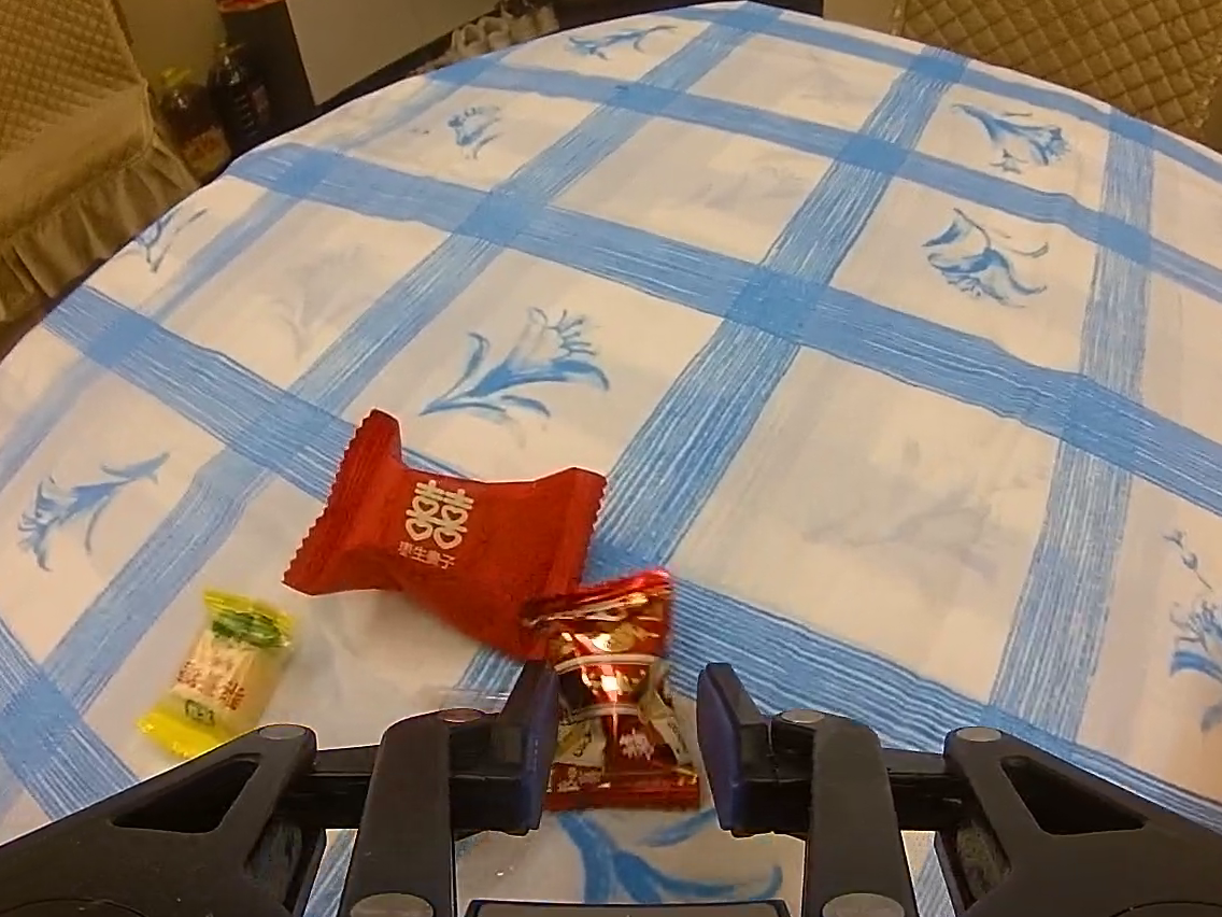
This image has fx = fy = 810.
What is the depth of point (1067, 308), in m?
0.250
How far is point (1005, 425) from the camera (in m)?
0.220
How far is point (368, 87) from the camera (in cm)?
192.9
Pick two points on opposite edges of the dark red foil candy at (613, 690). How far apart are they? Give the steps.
Physical span: about 5.1 cm
Opposite edges: (604, 582), (624, 809)
Apparent span = sqrt((624 - 604)^2 + (809 - 582)^2) = 228 px
